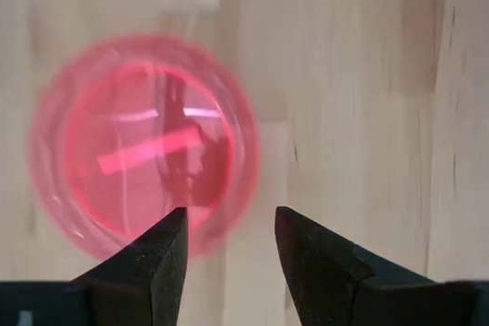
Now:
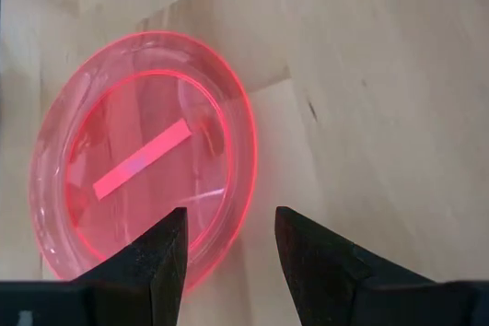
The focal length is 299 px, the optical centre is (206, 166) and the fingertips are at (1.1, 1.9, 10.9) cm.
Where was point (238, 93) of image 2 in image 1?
[248, 121]
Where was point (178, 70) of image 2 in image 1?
[197, 82]
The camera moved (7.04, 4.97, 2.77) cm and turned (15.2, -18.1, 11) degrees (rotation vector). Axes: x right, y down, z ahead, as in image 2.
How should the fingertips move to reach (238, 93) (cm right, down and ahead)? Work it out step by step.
In image 1: (248, 121)
Lens distortion: small
Corrected for the turn = (248, 121) rotated by (-15.2, 18.1, -11) degrees = (349, 183)
Shift in x = 349 - 238 = 111 px
Pixels from centre = 349 - 206 = 143 px
Depth = (focal length · move right - pixels from centre · move ahead) / shift = (299 · 7.04 - 143 · 2.77) / 111 = (2104.96 - 396.11) / 111 = 1708.85 / 111 = 15.4 cm
Right of the camera = (x - centre x) · depth / focal length = (238 - 206) · 15.4 / 299 = 1.6 cm
Down from the camera = (y - centre y) · depth / focal length = (93 - 166) · 15.4 / 299 = -3.8 cm
Offset = (right, down, depth) - fingertips = (1.6, -3.8, 15.4) - (1.1, 1.9, 10.9) = (0.5, -5.7, 4.5) cm
Between the fingers? no
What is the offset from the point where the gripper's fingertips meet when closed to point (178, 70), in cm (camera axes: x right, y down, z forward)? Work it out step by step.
In image 1: (197, 82)
Lens distortion: small
Corrected for the turn = (197, 82) rotated by (-15.2, 18.1, -11) degrees = (284, 156)
Shift in x = 284 - 178 = 106 px
Pixels from centre = 284 - 206 = 78 px
Depth = (focal length · move right - pixels from centre · move ahead) / shift = (299 · 7.04 - 78 · 2.77) / 106 = (2104.96 - 216.06) / 106 = 1888.9 / 106 = 17.8 cm
Right of the camera = (x - centre x) · depth / focal length = (178 - 206) · 17.8 / 299 = -1.7 cm
Down from the camera = (y - centre y) · depth / focal length = (70 - 166) · 17.8 / 299 = -5.7 cm
Offset = (right, down, depth) - fingertips = (-1.7, -5.7, 17.8) - (1.1, 1.9, 10.9) = (-2.8, -7.6, 6.9) cm
Between the fingers? no
